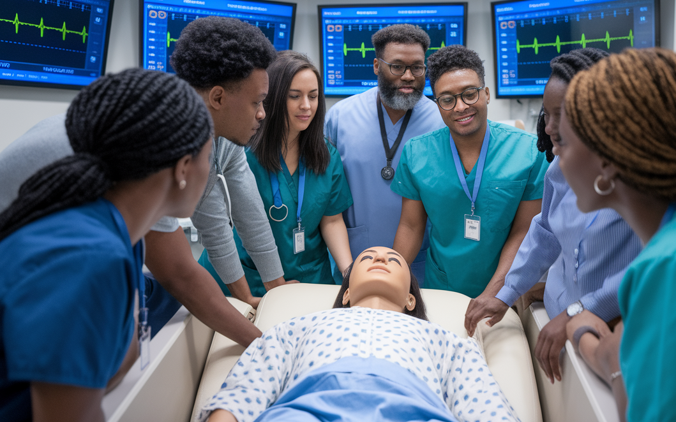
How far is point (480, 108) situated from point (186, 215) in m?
1.37

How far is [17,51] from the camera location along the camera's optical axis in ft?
10.4

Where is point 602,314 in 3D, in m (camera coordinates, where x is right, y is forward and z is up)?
(0.63, 1.23, -0.25)

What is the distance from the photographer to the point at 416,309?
6.03 feet

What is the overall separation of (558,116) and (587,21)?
8.62 ft

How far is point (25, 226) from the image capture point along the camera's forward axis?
2.67 feet

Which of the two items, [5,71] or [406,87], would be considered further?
[5,71]

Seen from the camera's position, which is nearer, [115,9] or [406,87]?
[406,87]

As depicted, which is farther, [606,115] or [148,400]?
[148,400]

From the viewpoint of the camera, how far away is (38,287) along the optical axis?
2.46 feet

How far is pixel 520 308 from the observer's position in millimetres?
1939

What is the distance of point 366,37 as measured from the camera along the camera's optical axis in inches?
158

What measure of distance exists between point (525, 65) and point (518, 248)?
2.30m

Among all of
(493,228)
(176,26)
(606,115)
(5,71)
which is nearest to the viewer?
(606,115)

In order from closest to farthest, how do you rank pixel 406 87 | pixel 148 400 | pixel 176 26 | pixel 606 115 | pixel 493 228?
pixel 606 115 → pixel 148 400 → pixel 493 228 → pixel 406 87 → pixel 176 26

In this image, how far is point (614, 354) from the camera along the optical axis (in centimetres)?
101

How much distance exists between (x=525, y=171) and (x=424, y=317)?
70cm

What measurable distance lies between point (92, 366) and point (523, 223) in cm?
166

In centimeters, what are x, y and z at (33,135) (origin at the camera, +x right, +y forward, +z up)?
(-64, 111, 16)

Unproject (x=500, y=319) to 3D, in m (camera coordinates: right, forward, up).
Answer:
(0.55, 1.75, -0.37)

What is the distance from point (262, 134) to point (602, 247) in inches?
55.9

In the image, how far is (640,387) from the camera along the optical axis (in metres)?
0.76

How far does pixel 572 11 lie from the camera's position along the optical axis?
11.6ft
